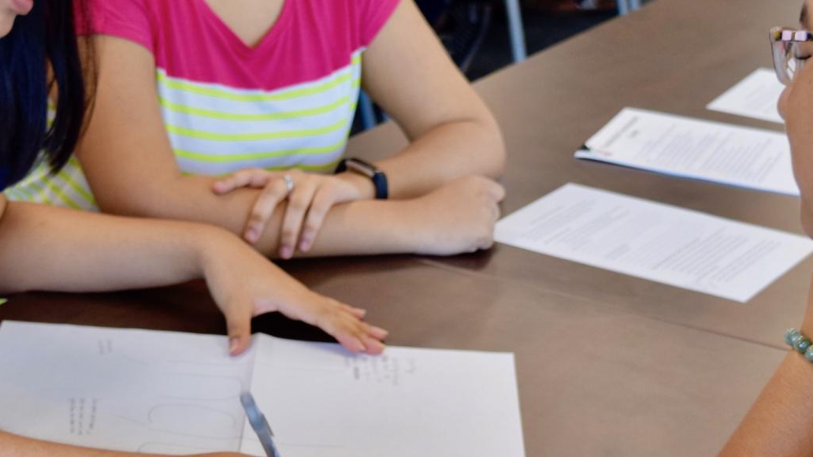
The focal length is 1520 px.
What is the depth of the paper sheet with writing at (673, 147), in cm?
179.8
